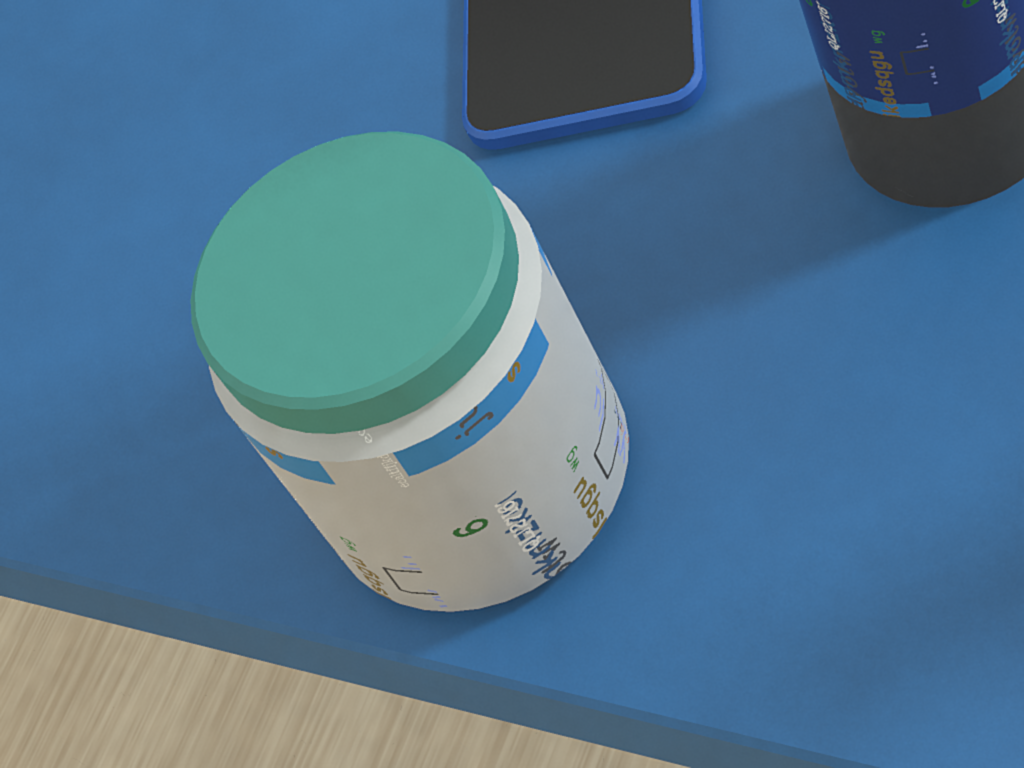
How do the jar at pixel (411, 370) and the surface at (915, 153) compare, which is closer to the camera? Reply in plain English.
Looks like the jar at pixel (411, 370).
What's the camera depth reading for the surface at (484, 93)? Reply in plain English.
Its depth is about 69.8 cm.
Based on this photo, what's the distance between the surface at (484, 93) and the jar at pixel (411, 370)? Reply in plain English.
~18.9 cm
